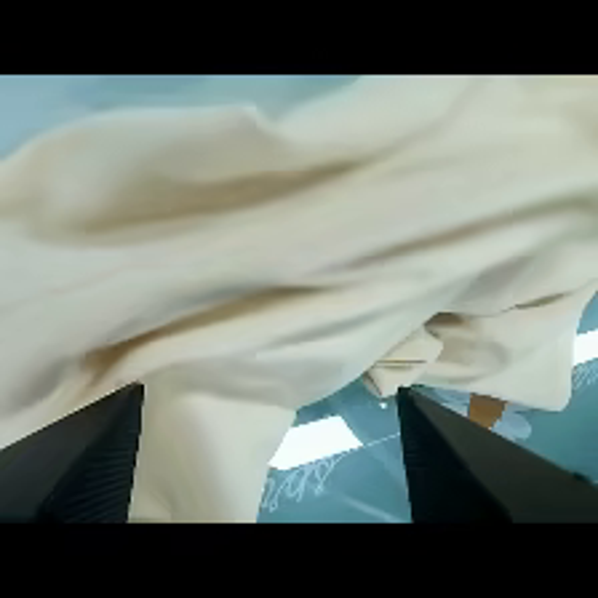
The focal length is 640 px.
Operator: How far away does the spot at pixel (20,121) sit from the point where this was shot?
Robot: 0.202 m
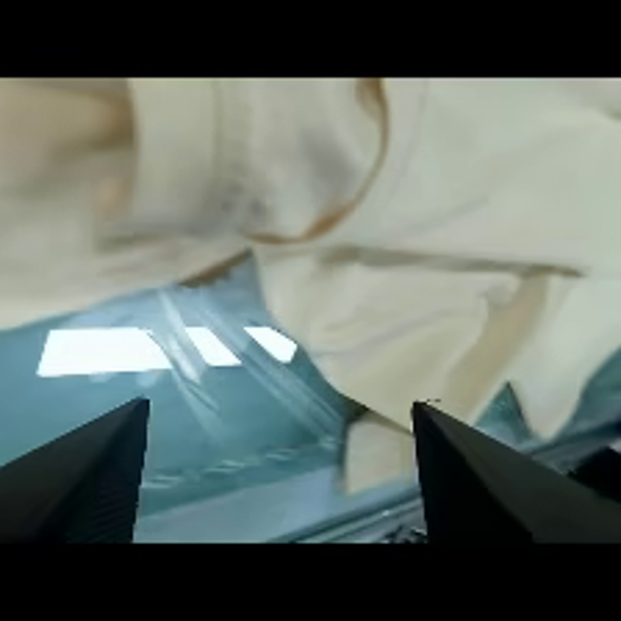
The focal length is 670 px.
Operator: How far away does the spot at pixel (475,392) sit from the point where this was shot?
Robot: 0.392 m
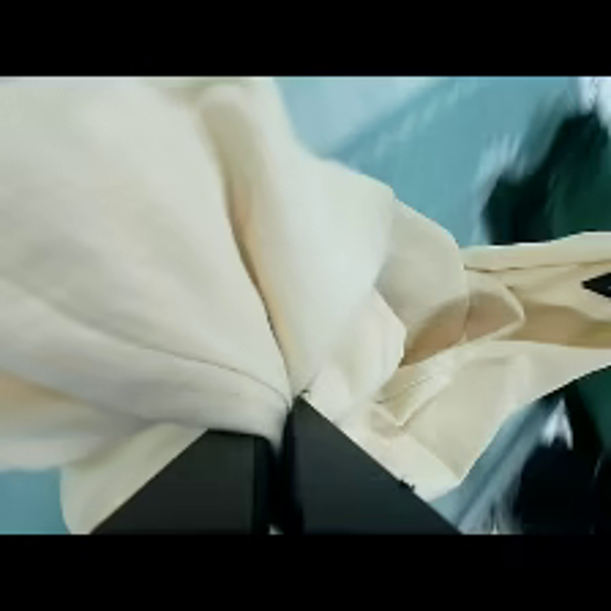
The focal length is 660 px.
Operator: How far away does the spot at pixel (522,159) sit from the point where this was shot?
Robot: 0.641 m
